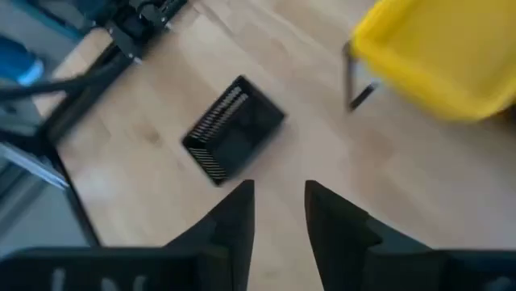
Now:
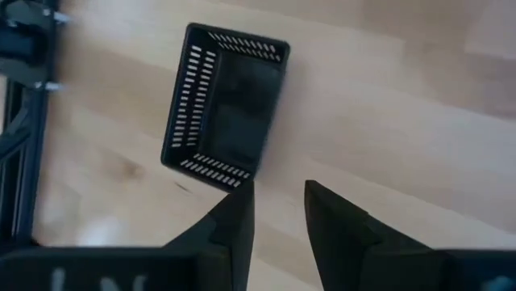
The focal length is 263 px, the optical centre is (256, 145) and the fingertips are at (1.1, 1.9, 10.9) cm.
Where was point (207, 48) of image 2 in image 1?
[245, 91]
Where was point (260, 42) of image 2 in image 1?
[273, 107]
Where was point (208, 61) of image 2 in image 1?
[241, 99]
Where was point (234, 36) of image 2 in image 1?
[261, 96]
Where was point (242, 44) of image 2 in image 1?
[263, 102]
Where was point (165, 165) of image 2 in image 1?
[180, 144]
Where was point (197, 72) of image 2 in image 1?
[230, 101]
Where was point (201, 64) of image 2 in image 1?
[236, 98]
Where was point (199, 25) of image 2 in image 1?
[246, 78]
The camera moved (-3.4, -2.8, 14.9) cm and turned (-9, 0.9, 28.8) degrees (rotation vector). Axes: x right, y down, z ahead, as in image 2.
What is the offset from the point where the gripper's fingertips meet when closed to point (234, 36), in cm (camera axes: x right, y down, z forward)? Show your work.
Match in image 1: (261, 96)
Lens distortion: small
Corrected for the turn = (261, 96) rotated by (9, -0.9, -28.8) degrees = (221, 58)
Shift in y = 58 - 36 = 22 px
Pixels from centre = 58 - 145 = -87 px
Depth = (focal length × move down - pixels from centre × move ahead) / shift = (263 × (-2.8) - (-87) × 14.9) / 22 = (-736.4 - (-1296.3)) / 22 = 559.9 / 22 = 25.4 cm
Right of the camera = (x - centre x) × depth / focal length = (234 - 256) × 25.4 / 263 = -2.1 cm
Down from the camera = (y - centre y) × depth / focal length = (36 - 145) × 25.4 / 263 = -10.5 cm
From the fingertips = (right, down, depth) - fingertips = (-2.1, -10.5, 25.4) - (1.1, 1.9, 10.9) = (-3.2, -12.4, 14.5) cm
Between the fingers? no
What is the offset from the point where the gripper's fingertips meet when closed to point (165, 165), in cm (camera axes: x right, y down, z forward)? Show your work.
Match in image 1: (180, 144)
Lens distortion: small
Corrected for the turn = (180, 144) rotated by (9, -0.9, -28.8) degrees = (174, 142)
Shift in y = 142 - 165 = -23 px
Pixels from centre = 142 - 145 = -3 px
Depth = (focal length × move down - pixels from centre × move ahead) / shift = (263 × (-2.8) - (-3) × 14.9) / (-23) = (-736.4 - (-44.7)) / (-23) = -691.7 / (-23) = 30.1 cm
Right of the camera = (x - centre x) × depth / focal length = (165 - 256) × 30.1 / 263 = -10.4 cm
Down from the camera = (y - centre y) × depth / focal length = (165 - 145) × 30.1 / 263 = 2.3 cm
From the fingertips = (right, down, depth) - fingertips = (-10.4, 2.3, 30.1) - (1.1, 1.9, 10.9) = (-11.5, 0.4, 19.2) cm
Between the fingers? no
